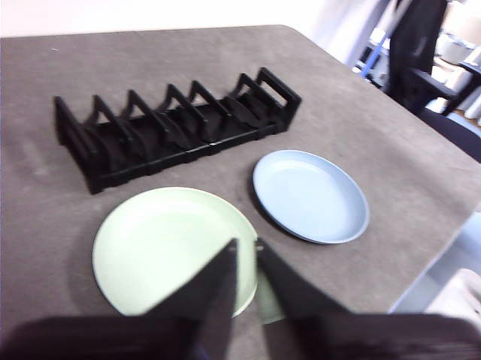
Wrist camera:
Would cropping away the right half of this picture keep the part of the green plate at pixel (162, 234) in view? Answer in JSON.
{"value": "yes"}
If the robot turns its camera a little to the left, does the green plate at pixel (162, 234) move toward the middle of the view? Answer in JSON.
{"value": "yes"}
